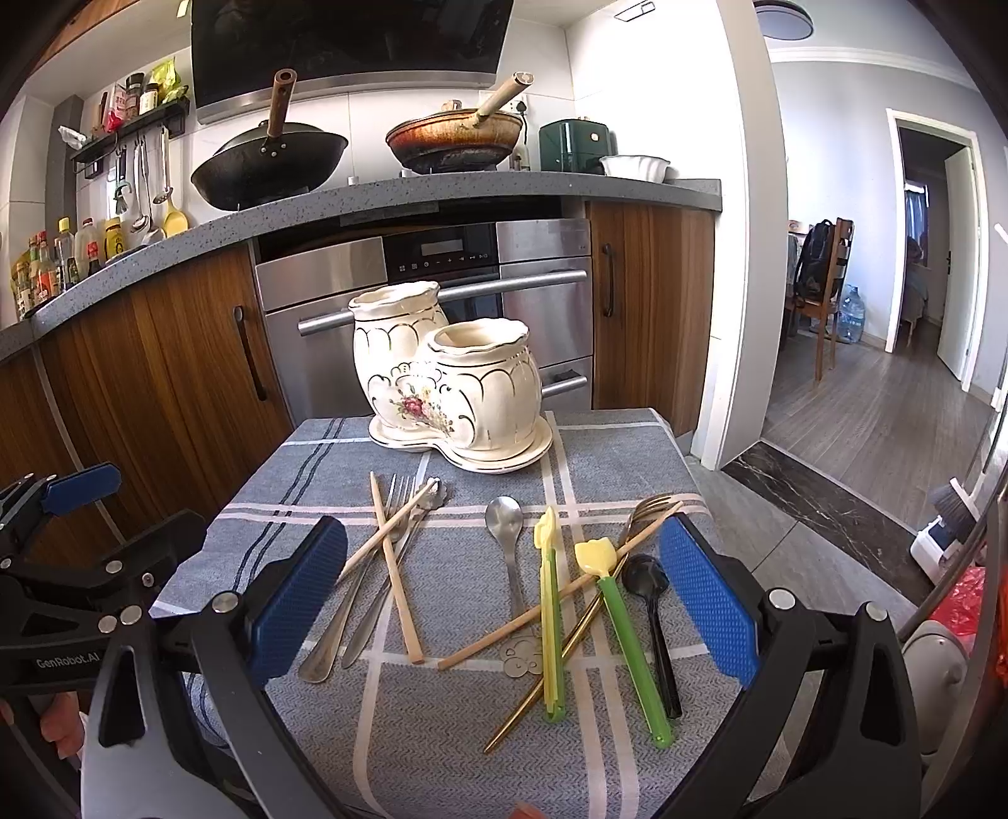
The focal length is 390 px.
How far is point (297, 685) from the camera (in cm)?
15.7
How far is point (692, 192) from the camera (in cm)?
70.9
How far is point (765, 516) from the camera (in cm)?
83.9
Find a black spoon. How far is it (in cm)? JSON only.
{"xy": [642, 576], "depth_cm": 21.2}
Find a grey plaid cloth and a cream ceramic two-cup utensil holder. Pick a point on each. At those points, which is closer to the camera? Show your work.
Grey plaid cloth: at (394, 734), depth ≈ 13.7 cm
Cream ceramic two-cup utensil holder: at (460, 390), depth ≈ 27.8 cm
Comparison: 13.7 < 27.8
Closer to the camera: grey plaid cloth
